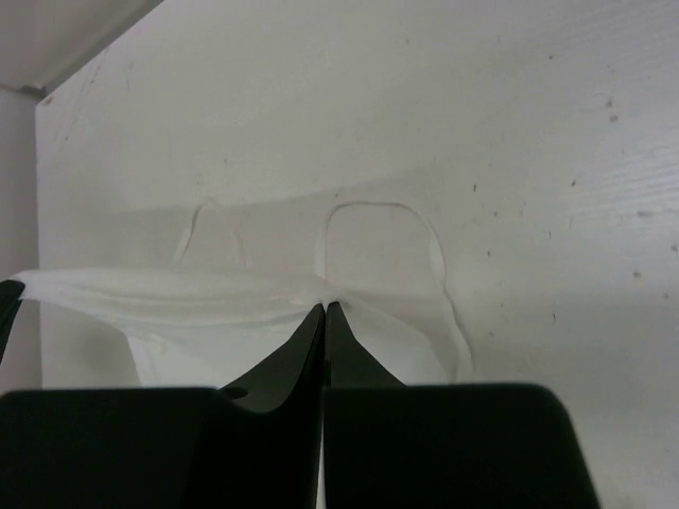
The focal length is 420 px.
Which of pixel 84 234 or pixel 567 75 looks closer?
pixel 567 75

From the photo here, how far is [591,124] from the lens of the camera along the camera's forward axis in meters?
0.21

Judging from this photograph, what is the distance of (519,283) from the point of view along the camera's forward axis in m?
0.23

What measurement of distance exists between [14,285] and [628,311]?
0.42 m

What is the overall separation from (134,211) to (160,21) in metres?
0.21

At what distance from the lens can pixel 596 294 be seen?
0.21 m

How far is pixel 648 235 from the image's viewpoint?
20.0cm

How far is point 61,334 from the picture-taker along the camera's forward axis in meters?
0.60

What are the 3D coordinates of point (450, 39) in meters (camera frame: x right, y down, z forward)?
(0.068, -0.137, 0.260)

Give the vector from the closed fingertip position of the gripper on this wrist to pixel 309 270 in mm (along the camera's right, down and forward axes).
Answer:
(-20, -10, 175)

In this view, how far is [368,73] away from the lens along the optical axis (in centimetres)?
29.5

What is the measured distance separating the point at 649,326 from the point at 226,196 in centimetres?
32.7

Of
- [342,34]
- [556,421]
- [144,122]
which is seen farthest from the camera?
[144,122]

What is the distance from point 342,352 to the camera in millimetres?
98

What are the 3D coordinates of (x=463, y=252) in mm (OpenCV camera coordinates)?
(74, -3, 254)

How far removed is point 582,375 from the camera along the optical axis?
21.5cm

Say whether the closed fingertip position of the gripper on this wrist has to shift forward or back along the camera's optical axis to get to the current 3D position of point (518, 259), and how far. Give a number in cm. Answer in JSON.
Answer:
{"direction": "forward", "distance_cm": 8.6}

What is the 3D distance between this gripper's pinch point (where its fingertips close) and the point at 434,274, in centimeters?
13.2

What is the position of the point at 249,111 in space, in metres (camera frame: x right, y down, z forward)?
(-0.081, -0.129, 0.367)

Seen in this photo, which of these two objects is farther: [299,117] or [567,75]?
[299,117]

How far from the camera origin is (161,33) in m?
0.45

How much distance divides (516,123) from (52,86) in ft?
2.35

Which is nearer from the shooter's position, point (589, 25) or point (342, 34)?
point (589, 25)

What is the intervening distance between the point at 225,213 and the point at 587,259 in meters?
0.29

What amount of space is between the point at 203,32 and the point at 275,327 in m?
0.30

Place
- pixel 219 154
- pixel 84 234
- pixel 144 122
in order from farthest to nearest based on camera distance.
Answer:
pixel 84 234 > pixel 144 122 > pixel 219 154

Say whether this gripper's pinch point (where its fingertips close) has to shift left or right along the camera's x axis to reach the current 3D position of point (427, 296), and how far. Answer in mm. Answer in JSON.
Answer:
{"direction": "right", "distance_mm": 60}
